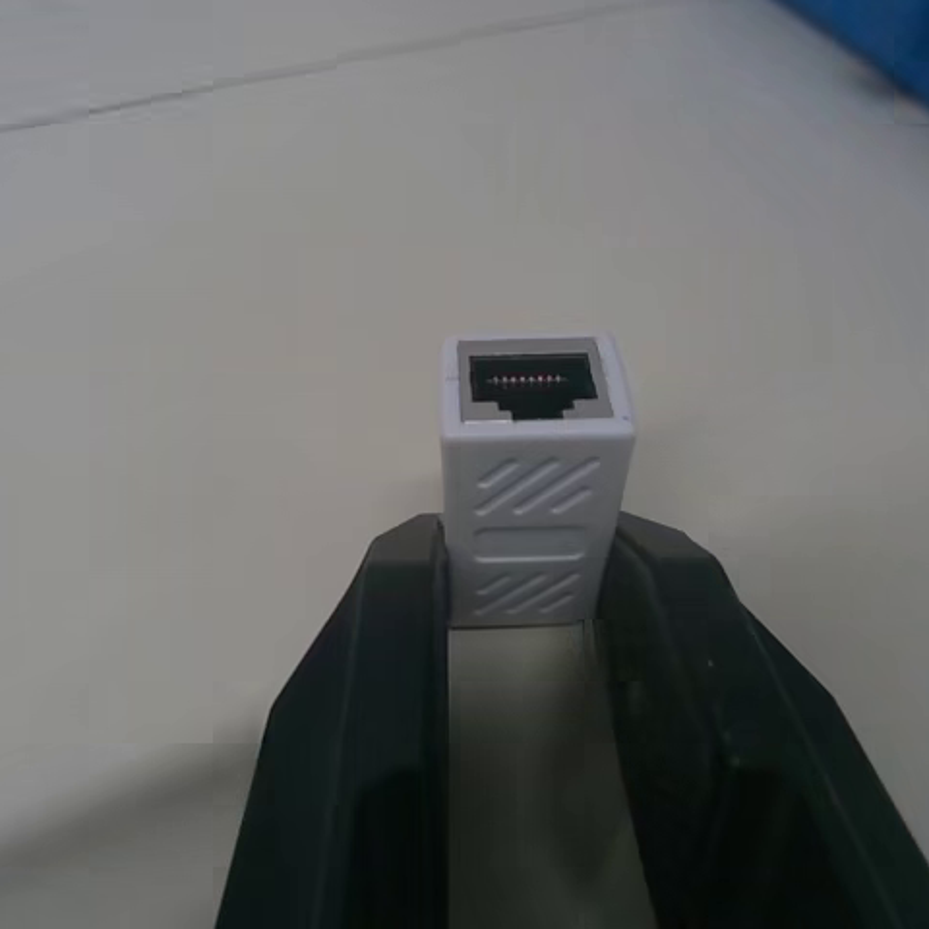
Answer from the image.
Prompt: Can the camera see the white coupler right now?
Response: Yes.

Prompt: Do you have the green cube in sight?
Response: No.

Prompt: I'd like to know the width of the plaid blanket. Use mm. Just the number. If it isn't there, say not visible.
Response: not visible

